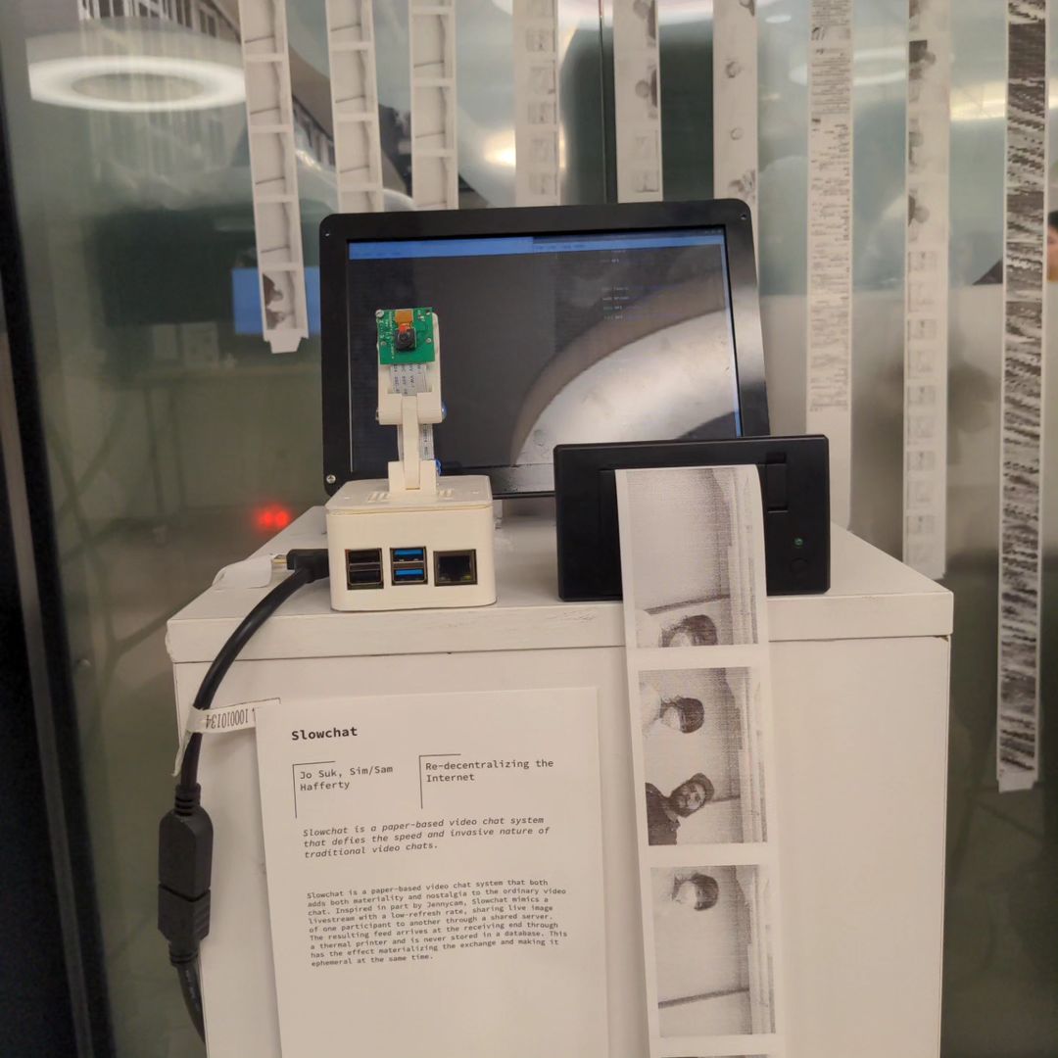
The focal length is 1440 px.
1. Seen from the camera, which is farther off, the screen displaying image at pixel (553, 342) or the white plinth top?
(1) the screen displaying image (2) the white plinth top
(1)
2. What distance separates the monitor bezel from the camera?
(1) 68.1 cm (2) 101.0 cm
(1)
3. the camera and the printed photo on receipt paper at pixel (691, 559) less than 110 cm apart?
(1) Yes (2) No
(1)
4. Farther one, the cable connector plug at pixel (183, 874) or the surface at (105, 625)?
(1) the cable connector plug at pixel (183, 874) (2) the surface at (105, 625)
(2)
5. Can you tell how far the surface at (706, 644) is from the camera?
(1) 51.1 cm (2) 161.0 cm (3) 90.7 cm
(1)
6. How much extra distance from the camera does the surface at (145, 358) have compared with the surface at (494, 638)?
(1) 9.3 cm (2) 16.8 cm (3) 54.9 cm (4) 30.4 cm
(4)
